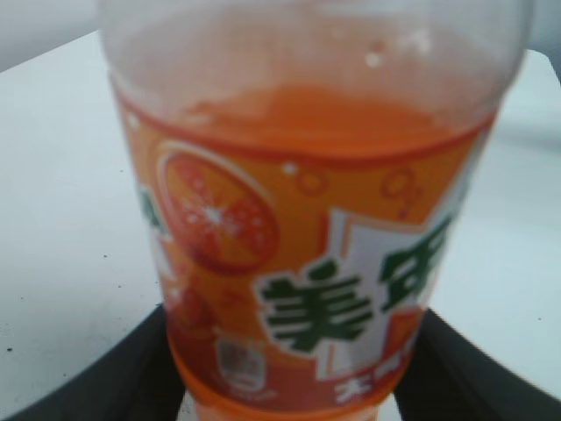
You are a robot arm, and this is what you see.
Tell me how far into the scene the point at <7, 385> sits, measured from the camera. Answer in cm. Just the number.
18.8
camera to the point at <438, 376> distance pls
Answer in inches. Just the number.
3.3
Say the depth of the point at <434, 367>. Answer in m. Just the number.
0.087
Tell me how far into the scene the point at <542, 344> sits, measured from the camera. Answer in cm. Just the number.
21.4
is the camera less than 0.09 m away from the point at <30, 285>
no
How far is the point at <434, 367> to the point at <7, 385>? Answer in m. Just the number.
0.186
